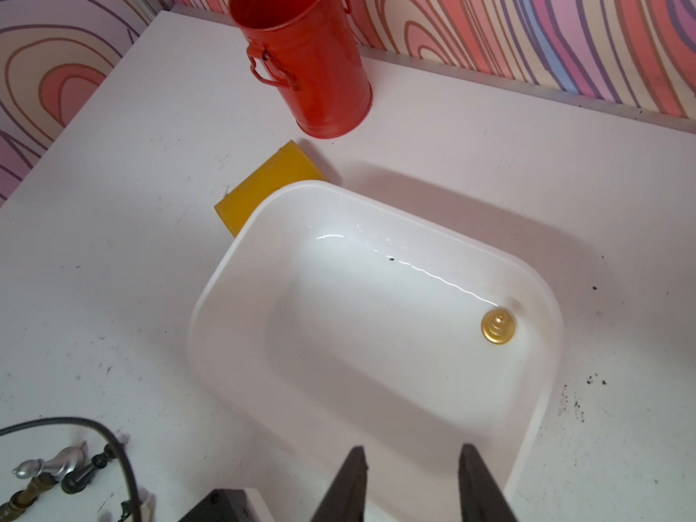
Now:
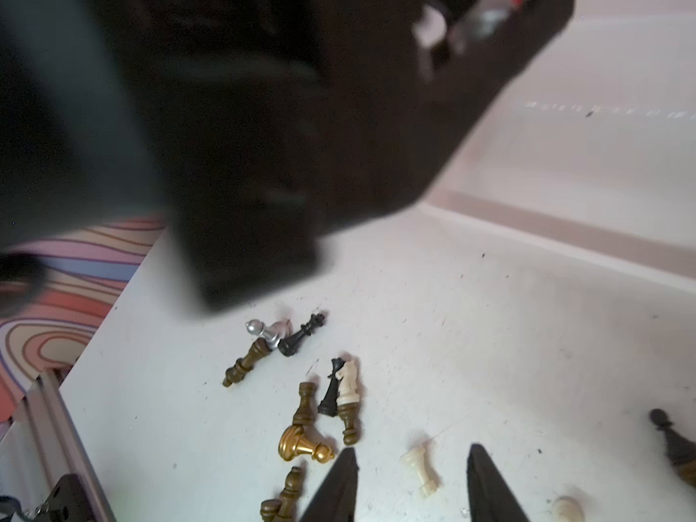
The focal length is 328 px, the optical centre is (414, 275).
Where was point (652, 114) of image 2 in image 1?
[436, 275]
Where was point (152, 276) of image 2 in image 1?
out of view
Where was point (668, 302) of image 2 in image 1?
[416, 467]
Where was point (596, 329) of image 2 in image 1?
hidden
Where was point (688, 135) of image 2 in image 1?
[457, 305]
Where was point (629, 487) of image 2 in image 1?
out of view
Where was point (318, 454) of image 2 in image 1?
out of view
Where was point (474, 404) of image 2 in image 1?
out of view
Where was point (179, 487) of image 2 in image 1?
out of view
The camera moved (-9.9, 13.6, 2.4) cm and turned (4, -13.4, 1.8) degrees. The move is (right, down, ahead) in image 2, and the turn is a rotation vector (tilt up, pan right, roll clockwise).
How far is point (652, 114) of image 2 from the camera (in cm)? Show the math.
Same point in image 1: (436, 275)
Lens distortion: small, but non-square pixels can throw off triangulation
Estimated depth ≈ 25.5 cm
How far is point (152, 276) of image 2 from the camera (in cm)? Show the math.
Same point in image 1: out of view, so can't triangulate
Estimated depth ≈ 47.3 cm
